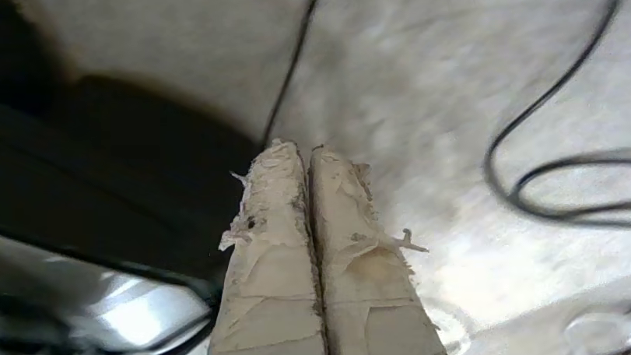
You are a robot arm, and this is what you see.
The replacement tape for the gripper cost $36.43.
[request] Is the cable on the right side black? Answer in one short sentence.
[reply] Yes, the cable on the right is black.
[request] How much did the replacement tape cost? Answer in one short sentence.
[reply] The replacement tape cost $36.43.
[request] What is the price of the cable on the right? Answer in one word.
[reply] Unknown
[request] Is distance camera to the point at x=346, y=67 smaller than 82 cm? Write 1 for yes and 0 for no.
[reply] 1
[request] How far back from the lens is the spot near x=462, y=65?
[reply] Around 43.1 cm
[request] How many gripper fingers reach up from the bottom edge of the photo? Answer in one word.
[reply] Two
